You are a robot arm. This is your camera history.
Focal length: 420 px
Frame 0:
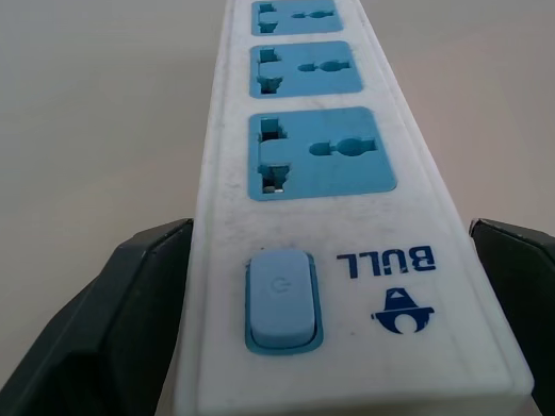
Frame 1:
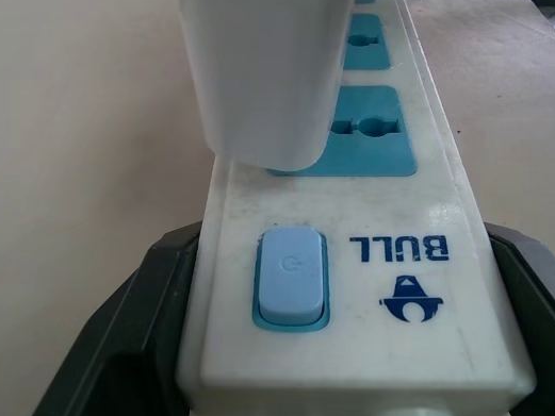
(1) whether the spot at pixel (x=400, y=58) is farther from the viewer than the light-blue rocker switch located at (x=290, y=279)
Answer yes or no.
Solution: Yes
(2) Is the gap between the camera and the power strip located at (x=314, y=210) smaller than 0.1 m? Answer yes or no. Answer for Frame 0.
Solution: Yes
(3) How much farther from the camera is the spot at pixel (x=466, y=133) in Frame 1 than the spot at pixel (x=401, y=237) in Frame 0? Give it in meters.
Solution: 0.065
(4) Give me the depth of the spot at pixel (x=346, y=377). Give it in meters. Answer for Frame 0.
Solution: 0.064
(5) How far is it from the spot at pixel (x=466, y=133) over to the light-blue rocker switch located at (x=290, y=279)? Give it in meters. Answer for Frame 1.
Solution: 0.104
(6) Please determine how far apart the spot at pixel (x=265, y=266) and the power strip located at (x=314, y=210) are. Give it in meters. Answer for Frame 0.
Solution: 0.018
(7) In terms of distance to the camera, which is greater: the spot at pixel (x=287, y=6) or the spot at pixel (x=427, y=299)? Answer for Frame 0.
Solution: spot at pixel (x=287, y=6)
